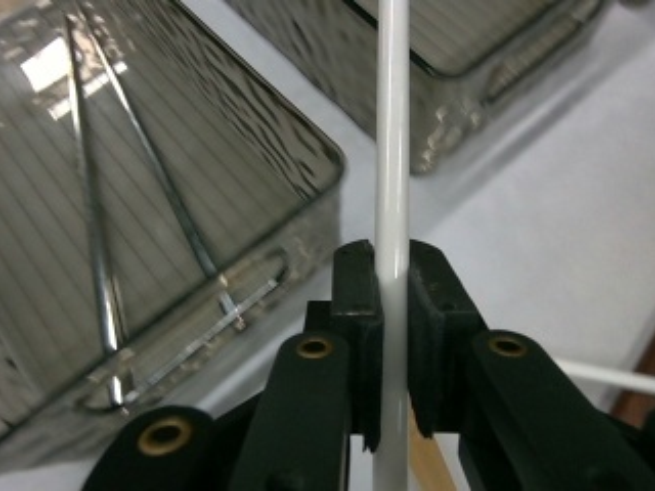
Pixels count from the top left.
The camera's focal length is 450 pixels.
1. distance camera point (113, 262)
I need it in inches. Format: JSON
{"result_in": 8.7}
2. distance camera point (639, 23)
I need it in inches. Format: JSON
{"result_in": 10.2}
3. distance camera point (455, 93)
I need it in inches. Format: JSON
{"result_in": 6.8}
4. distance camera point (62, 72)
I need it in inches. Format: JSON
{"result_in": 10.5}
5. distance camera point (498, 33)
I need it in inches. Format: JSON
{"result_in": 10.2}
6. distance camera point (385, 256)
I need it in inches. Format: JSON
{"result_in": 3.8}
